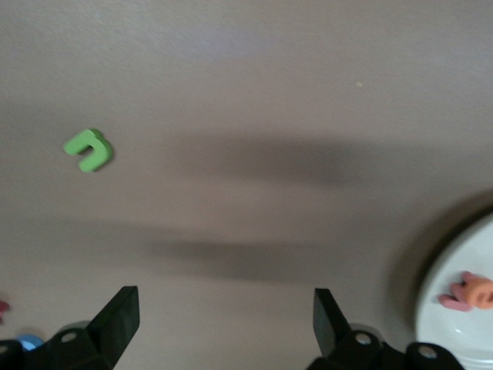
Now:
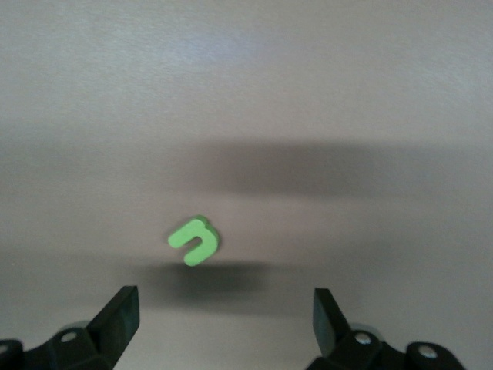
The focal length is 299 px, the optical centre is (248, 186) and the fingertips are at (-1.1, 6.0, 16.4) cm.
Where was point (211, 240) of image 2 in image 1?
[101, 149]
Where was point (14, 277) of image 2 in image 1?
out of view
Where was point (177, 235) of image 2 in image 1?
[71, 143]
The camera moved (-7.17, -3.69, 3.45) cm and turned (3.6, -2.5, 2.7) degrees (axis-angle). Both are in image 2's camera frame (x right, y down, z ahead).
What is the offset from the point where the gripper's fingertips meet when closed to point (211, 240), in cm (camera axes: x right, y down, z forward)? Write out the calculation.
In image 1: (101, 149)
Lens distortion: small
With the camera's turn undone = (101, 149) rotated by (-3.6, 2.5, -2.7) degrees = (116, 175)
Shift in x = 116 − 211 = -95 px
Pixels from centre = 116 − 248 = -132 px
Depth = (focal length × move right − pixels from centre × move ahead) ÷ shift = (299 × (-7.17) − (-132) × 3.45) ÷ (-95) = (-2143.83 − (-455.4)) ÷ (-95) = -1688.43 ÷ (-95) = 17.8 cm
Right of the camera = (x − centre x) × depth ÷ focal length = (211 − 248) × 17.8 ÷ 299 = -2.2 cm
Down from the camera = (y − centre y) × depth ÷ focal length = (240 − 186) × 17.8 ÷ 299 = 3.2 cm
From the fingertips = (right, down, depth) − fingertips = (-2.2, 3.2, 17.8) − (-1.1, 6.0, 16.4) = (-1.1, -2.8, 1.4) cm
If I closed now, would that point be between the fingertips? no
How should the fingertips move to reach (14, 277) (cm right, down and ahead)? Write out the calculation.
In image 1: out of view, so can't triangulate
Depth by eye ≈ 18.4 cm
Right of the camera ≈ -14.6 cm
Down from the camera ≈ 5.7 cm
From the fingertips = (right, down, depth) − fingertips = (-14.6, 5.7, 18.4) − (-1.1, 6.0, 16.4) = (-13.5, -0.3, 2.0) cm
If I closed now, would that point be between the fingertips? no
